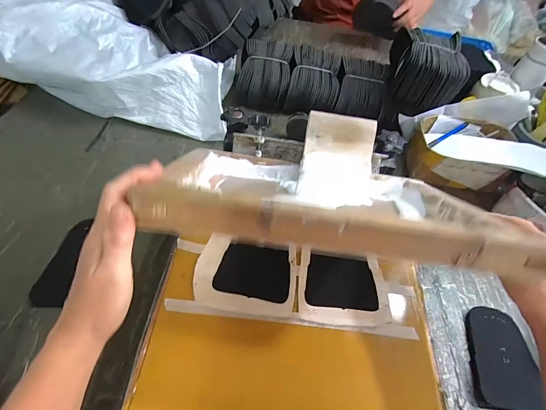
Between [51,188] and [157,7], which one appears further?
[157,7]

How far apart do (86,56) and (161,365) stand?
56.6 centimetres

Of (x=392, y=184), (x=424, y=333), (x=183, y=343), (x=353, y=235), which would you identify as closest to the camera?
(x=353, y=235)

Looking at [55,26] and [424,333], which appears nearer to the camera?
[424,333]

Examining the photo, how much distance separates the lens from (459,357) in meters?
0.453

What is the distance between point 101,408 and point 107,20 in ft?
2.238

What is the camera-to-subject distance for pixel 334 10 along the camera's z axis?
1.100m

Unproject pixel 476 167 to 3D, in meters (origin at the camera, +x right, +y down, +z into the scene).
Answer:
(0.373, -0.070, 0.587)

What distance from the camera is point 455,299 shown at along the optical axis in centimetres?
51.0

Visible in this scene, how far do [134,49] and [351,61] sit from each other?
1.565 feet

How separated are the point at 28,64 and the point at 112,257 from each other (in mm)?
553

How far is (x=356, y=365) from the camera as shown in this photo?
384 millimetres

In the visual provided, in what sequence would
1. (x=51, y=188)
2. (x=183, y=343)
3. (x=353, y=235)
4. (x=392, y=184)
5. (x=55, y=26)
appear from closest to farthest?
(x=353, y=235)
(x=183, y=343)
(x=392, y=184)
(x=51, y=188)
(x=55, y=26)

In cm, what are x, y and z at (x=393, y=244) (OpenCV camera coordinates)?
(9.7, 3.2, 25.8)

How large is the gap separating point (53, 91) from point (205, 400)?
0.645 meters

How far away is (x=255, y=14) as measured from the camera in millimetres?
797

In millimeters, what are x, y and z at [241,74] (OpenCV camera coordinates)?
(-71, -291, 715)

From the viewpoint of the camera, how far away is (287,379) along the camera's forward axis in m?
0.368

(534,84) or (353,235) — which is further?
(534,84)

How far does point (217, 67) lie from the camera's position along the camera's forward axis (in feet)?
2.046

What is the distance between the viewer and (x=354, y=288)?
44.8cm

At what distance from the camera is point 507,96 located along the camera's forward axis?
0.633m

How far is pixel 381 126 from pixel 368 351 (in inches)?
19.58
